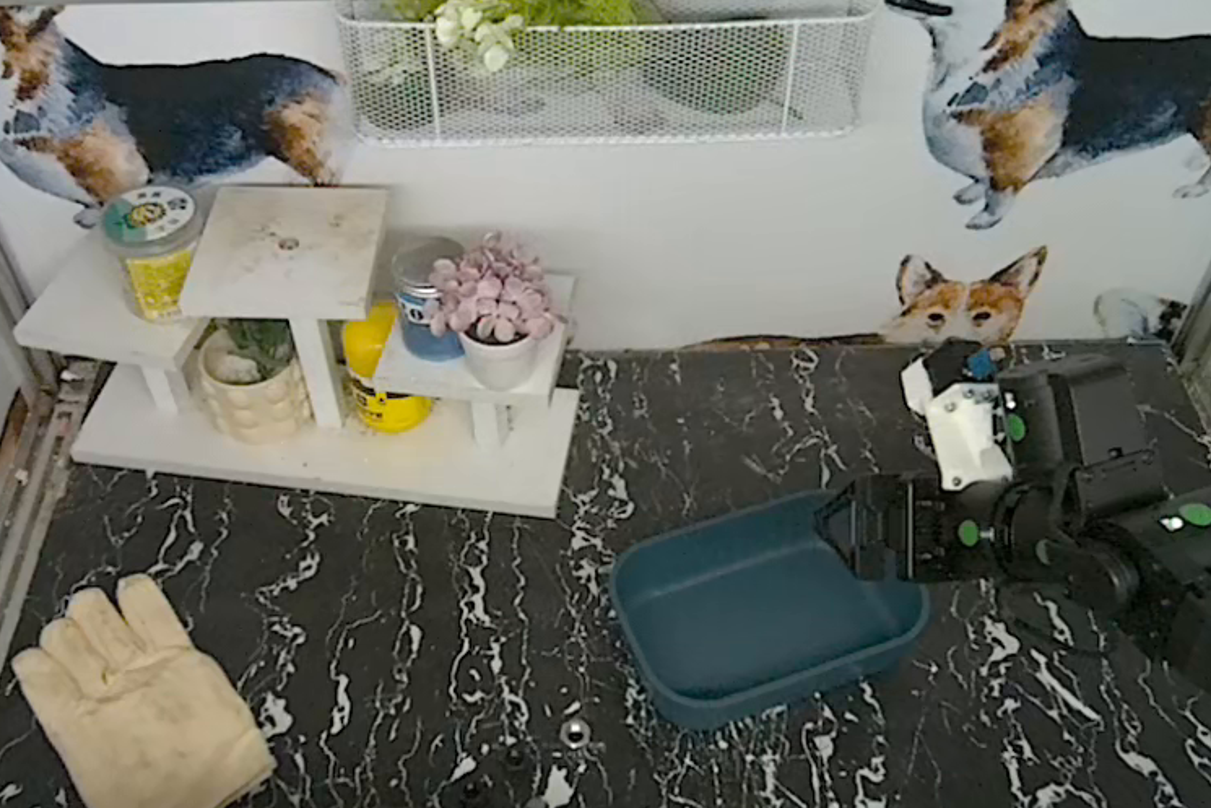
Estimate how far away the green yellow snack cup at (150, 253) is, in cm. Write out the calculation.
Edges: (150, 182), (150, 324)
Physical size: about 11.8 cm
Size in the image = 324 - 182 = 142 px
Focal length: about 1210 px
Distance = focal length * physical size / size in the image = 1210 * 11.8 / 142 = 100.5 cm
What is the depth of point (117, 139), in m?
1.076
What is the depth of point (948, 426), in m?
0.755
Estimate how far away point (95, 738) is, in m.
0.962
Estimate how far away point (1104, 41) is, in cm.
102.7
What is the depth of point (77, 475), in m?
1.156
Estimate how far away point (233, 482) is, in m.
1.139
